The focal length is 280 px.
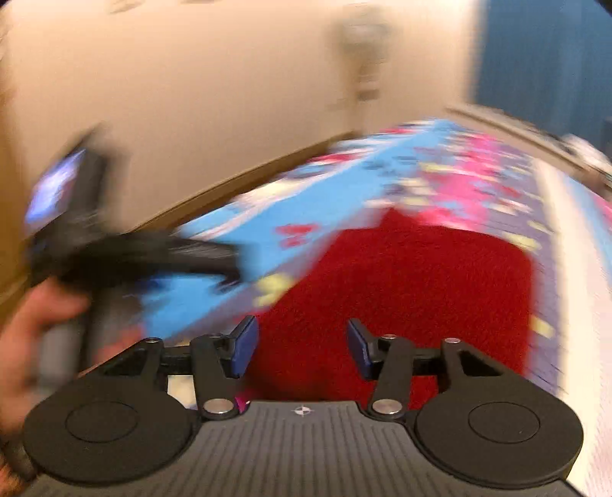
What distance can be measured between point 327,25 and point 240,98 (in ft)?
2.716

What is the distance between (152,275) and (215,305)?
0.167 metres

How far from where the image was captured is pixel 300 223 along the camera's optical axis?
0.458m

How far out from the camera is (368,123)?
1.977 metres

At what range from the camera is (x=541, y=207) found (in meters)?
0.606

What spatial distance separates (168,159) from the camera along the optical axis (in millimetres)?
1124

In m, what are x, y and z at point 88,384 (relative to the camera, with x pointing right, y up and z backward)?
(-0.056, -0.033, -0.054)

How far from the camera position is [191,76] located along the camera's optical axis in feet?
3.258

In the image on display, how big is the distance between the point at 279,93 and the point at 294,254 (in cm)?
137.4

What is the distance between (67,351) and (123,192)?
112.0 cm

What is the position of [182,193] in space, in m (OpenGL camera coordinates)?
(-0.580, 0.300, -1.272)

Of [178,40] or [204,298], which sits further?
[178,40]

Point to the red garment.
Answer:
[413,275]

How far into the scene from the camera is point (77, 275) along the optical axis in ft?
0.460

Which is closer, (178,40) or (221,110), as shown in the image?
(178,40)

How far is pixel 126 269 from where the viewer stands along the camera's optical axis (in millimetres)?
154

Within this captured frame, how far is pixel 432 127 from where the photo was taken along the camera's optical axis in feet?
3.419

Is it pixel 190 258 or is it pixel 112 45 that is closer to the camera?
pixel 190 258
